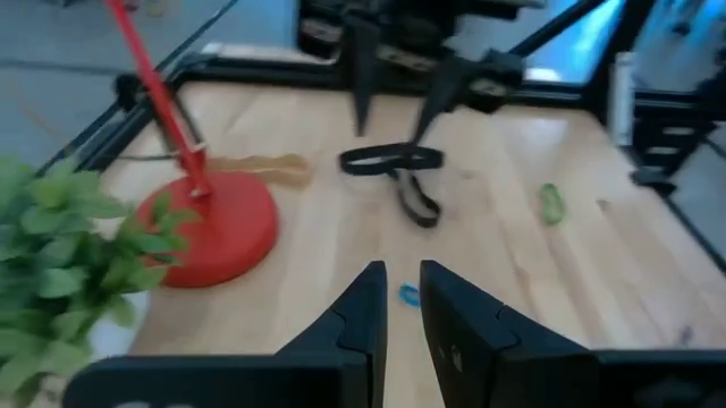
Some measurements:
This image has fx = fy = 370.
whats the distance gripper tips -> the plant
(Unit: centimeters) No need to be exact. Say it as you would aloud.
Twenty centimetres.
